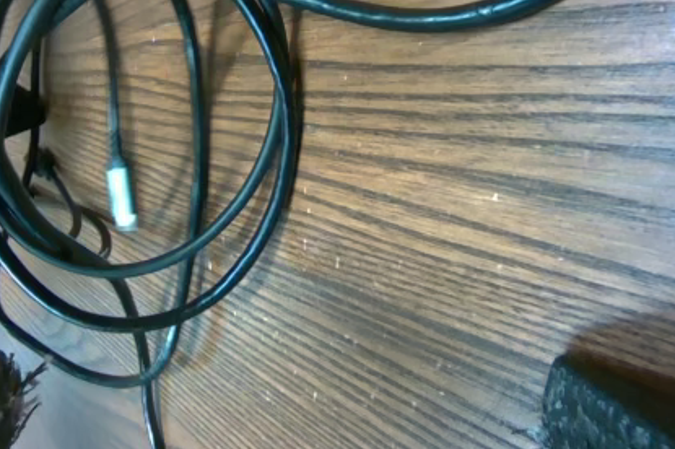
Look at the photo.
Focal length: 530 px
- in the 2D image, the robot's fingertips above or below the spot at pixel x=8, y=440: Above.
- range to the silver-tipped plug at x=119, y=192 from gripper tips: 16 cm.
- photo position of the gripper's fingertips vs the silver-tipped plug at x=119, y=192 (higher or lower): Lower.
